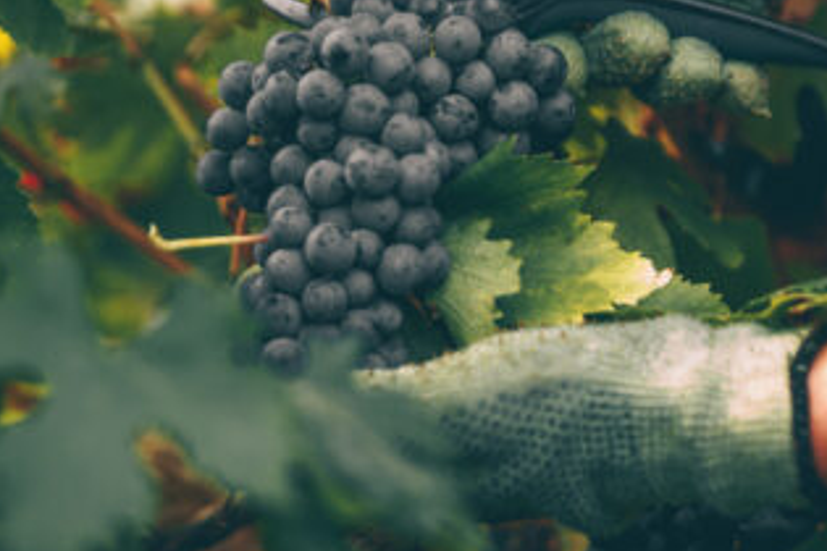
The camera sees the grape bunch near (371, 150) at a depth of 57.7 cm.
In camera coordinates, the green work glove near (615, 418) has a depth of 56.9 cm.
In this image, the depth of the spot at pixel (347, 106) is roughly 58.5 cm.
